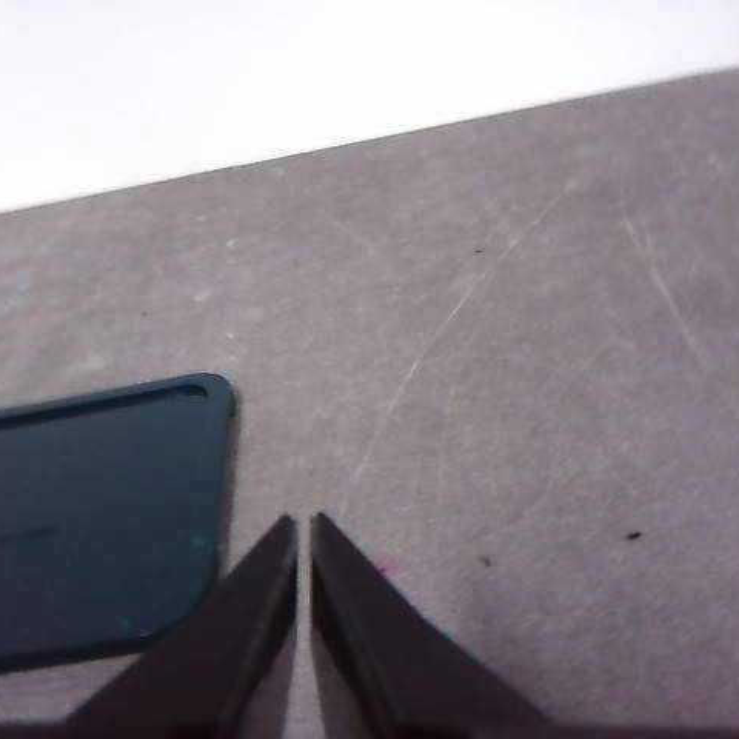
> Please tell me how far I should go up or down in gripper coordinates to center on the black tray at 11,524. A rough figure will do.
Down 0.11 m.
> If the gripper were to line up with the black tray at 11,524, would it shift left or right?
Left.
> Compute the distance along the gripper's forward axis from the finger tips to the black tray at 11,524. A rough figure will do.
0.16 m.
